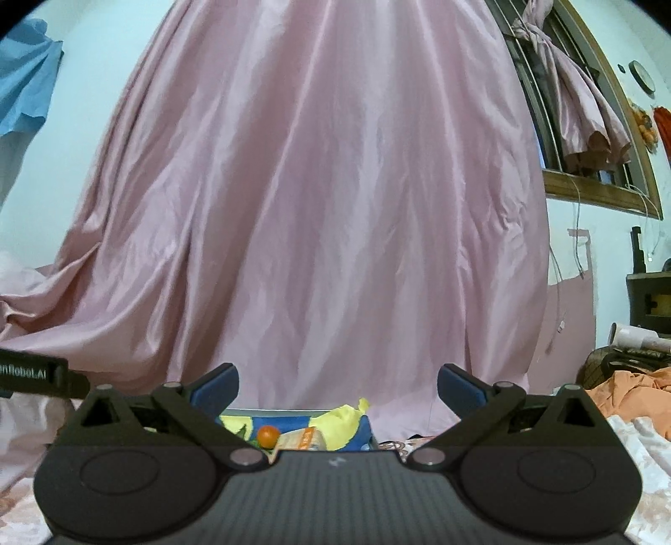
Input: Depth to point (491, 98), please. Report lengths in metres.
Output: about 0.567 m
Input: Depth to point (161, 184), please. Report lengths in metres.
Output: about 0.554 m
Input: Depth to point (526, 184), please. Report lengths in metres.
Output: about 0.541 m
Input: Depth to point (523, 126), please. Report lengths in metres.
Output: about 0.537 m
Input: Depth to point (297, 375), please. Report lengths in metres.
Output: about 0.564 m
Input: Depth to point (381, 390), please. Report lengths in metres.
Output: about 0.594 m
